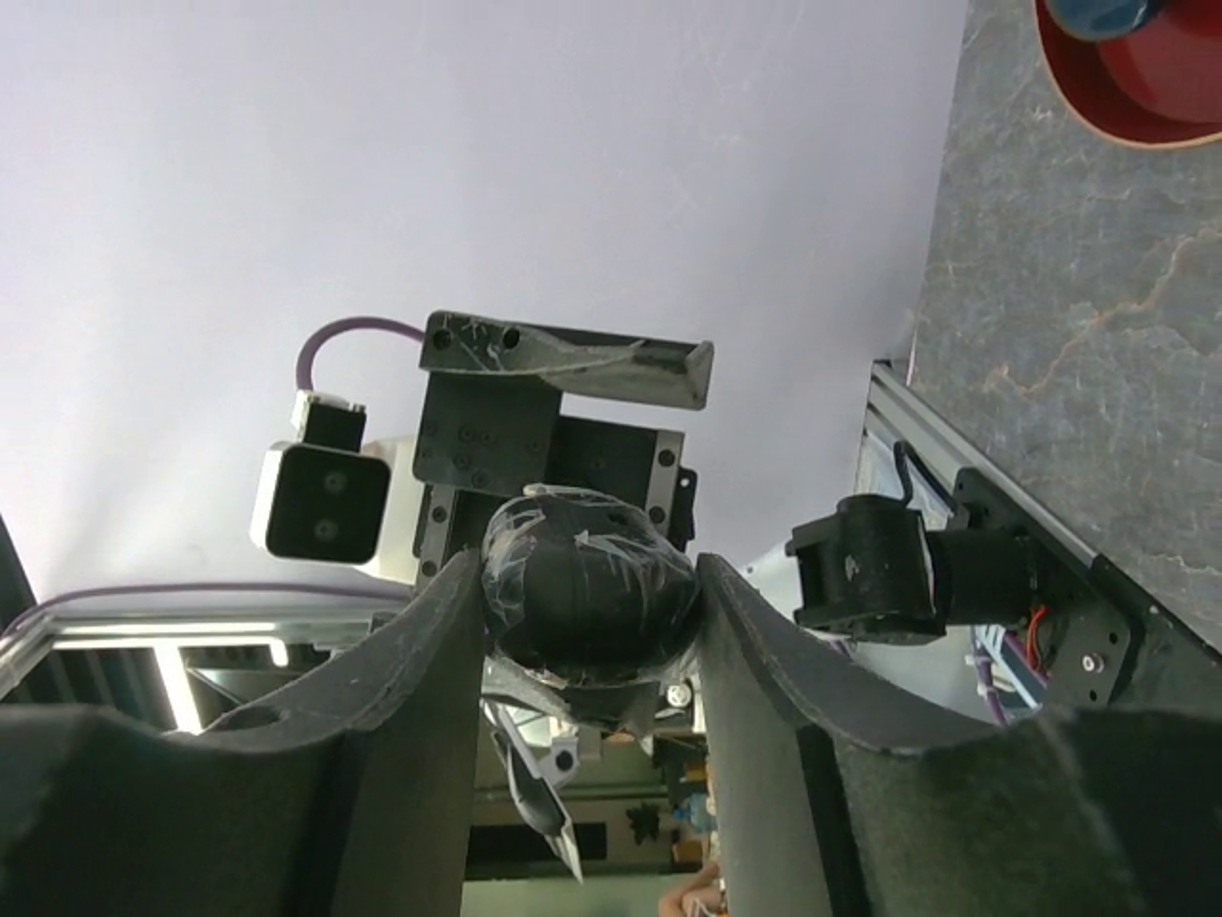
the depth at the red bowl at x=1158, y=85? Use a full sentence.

The picture puts the red bowl at x=1158, y=85 at a depth of 36.6 centimeters.

